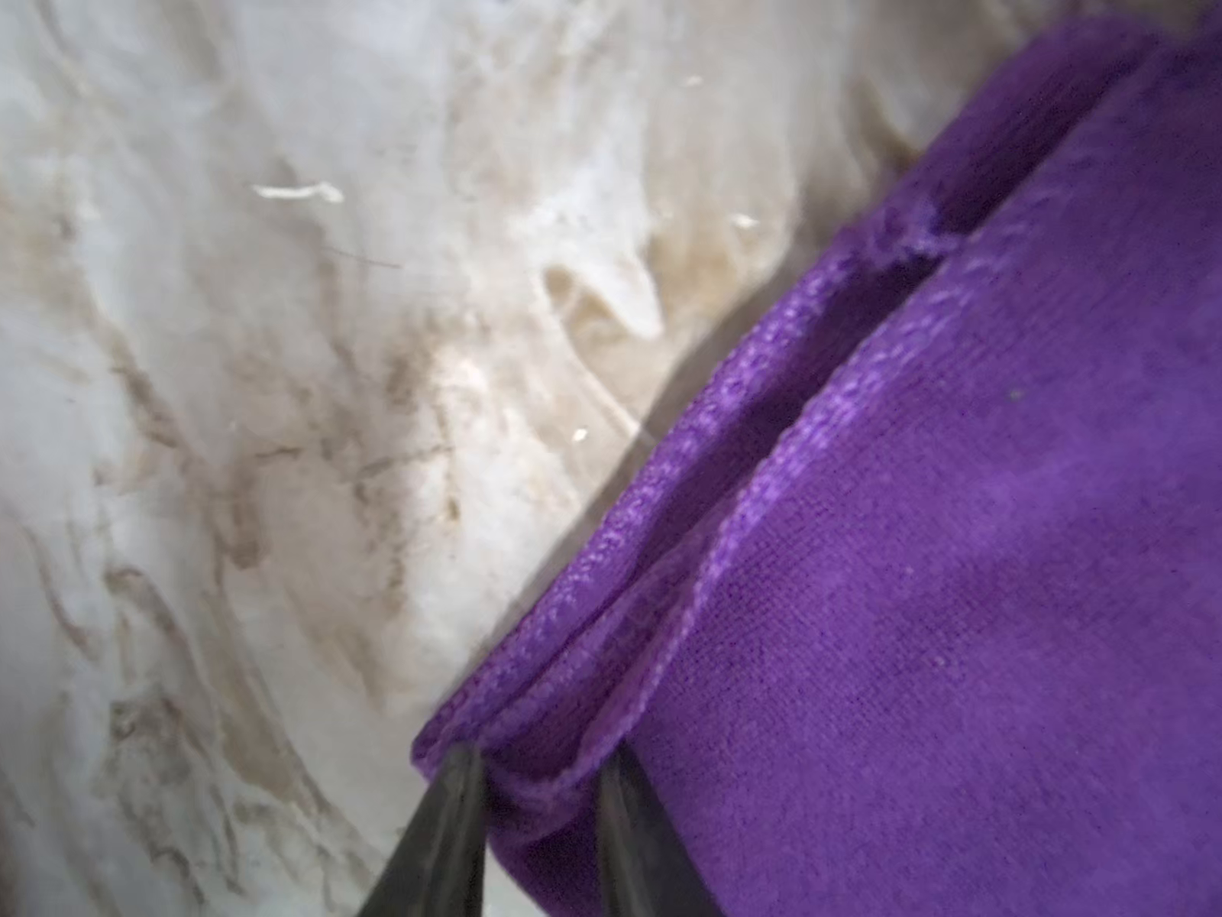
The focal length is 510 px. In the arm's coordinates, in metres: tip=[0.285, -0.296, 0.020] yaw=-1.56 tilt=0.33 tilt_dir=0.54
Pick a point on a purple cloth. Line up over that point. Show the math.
Purple cloth: at (916, 616)
Where the gripper would land: (544, 764)
Gap right in the picture ≈ 0.056 m
Gap up in the picture ≈ 0.033 m
Picture right, in the arm's axes = (cos(yaw), sin(yaw)) = (cos(-1.56), sin(-1.56)) = (0.011, -1.000)
Picture up, in the arm's axes = (-sin(yaw), cos(yaw)) = (1.000, 0.011)
Move = gap right × picture right + gap up × picture up = 0.056 × (0.011, -1.000) + 0.033 × (1.000, 0.011) = (0.034, -0.056) m
New position = tip + move = (0.285, -0.296) + (0.034, -0.056) = (0.319, -0.352) m
Length of the move = √(0.034² + (-0.056)²) = 0.066 m
Lined up already (within 0.02 m)? 0.066 ≥ 0.02, so no
